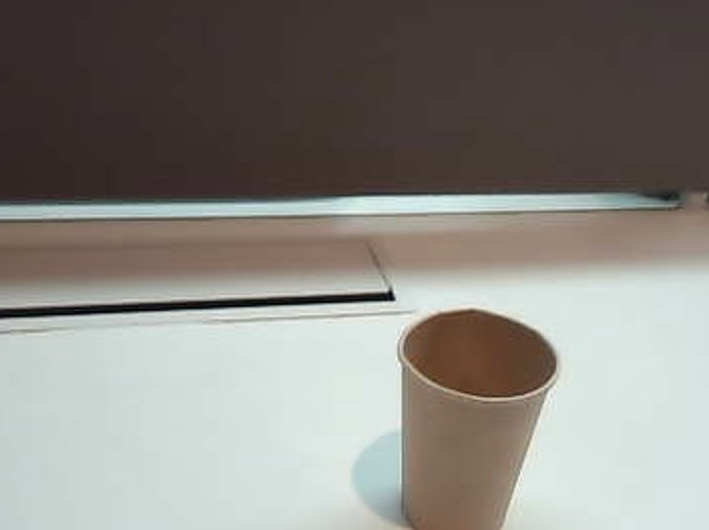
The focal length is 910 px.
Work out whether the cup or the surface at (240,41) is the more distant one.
the surface at (240,41)
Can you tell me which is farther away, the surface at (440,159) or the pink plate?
I'd need a view that shows the pink plate, and this one doesn't.
